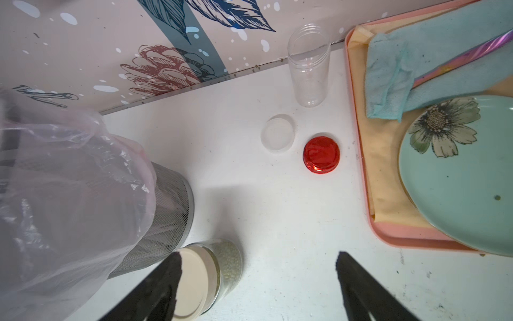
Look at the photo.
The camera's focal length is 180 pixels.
Compute the left/right, up/down and forward/back components of the move to the blue cloth near (408, 51), in the hand frame.
=> 25.7 cm to the right, 10.3 cm up and 29.1 cm forward to get there.
Is the pink tray near (399, 235) less than 10 cm from where the fingers end? (yes/no)
=> no
Say whether the teal plate near (457, 146) is left of the gripper. (yes/no)
=> no
At what distance from the camera does the shiny red round lid near (321, 153) appear?
=> Somewhere near 32.2 cm.
